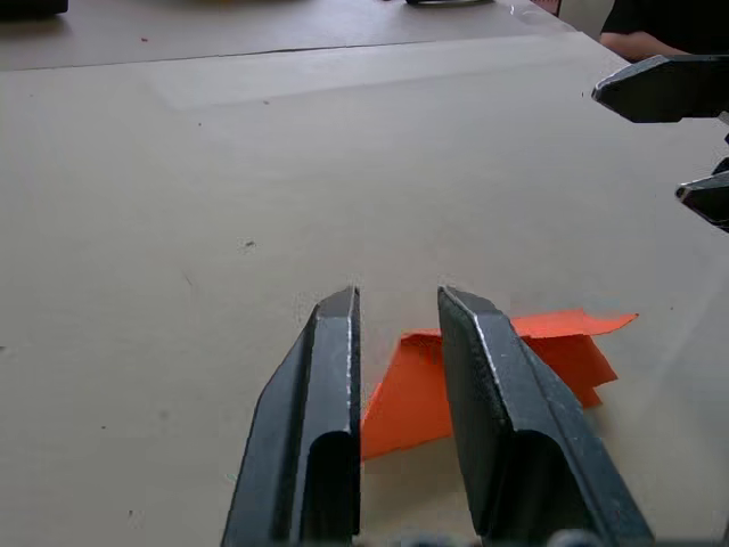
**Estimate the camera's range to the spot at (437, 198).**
10.9 inches

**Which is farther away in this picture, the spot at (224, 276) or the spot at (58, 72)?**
the spot at (58, 72)

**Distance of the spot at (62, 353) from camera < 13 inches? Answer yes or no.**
yes

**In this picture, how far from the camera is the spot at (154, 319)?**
7.0 inches

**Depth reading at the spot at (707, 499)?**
7.5 inches

